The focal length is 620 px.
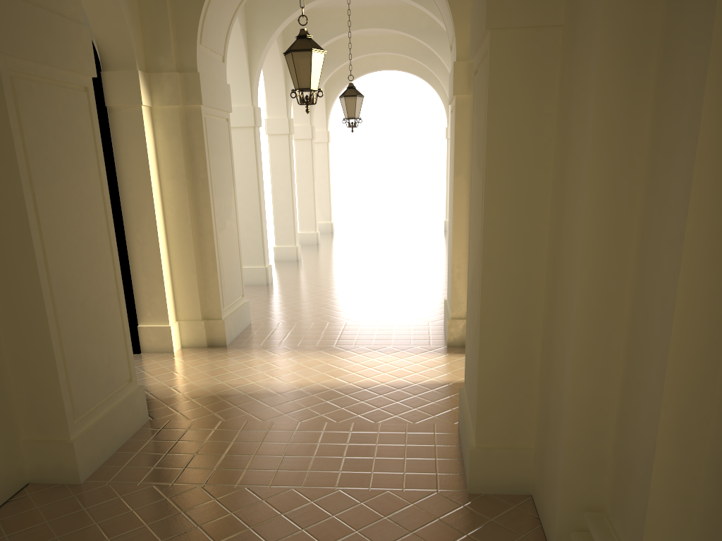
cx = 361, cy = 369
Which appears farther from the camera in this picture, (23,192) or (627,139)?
(23,192)

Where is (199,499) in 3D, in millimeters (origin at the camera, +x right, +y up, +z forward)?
(-1394, -1128, 5344)

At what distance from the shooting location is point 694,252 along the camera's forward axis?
2.90 m

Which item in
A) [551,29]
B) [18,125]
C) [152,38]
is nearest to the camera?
[551,29]

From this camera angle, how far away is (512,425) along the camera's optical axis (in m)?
5.14

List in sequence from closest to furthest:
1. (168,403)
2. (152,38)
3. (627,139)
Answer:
(627,139)
(168,403)
(152,38)

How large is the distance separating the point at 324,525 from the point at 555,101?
358cm

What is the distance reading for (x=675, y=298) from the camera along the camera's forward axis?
2.99 m

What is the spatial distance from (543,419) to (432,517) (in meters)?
1.18

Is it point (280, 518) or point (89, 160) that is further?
point (89, 160)

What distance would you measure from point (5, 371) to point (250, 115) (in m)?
10.1

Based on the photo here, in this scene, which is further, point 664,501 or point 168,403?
point 168,403

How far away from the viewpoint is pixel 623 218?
11.8 ft

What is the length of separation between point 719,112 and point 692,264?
0.67m

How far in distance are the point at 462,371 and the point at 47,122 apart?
556 cm

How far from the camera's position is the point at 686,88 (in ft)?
9.42

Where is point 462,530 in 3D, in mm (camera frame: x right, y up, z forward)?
(784, -1255, 4784)

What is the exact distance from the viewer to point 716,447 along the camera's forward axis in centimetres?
309

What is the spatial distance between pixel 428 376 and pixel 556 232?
4.07 meters

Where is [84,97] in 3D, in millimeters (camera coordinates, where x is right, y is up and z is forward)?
(-2583, 2535, 5763)

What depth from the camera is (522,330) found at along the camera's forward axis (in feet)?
16.0

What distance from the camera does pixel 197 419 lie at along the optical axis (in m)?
7.04

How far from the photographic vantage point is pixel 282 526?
4902 millimetres
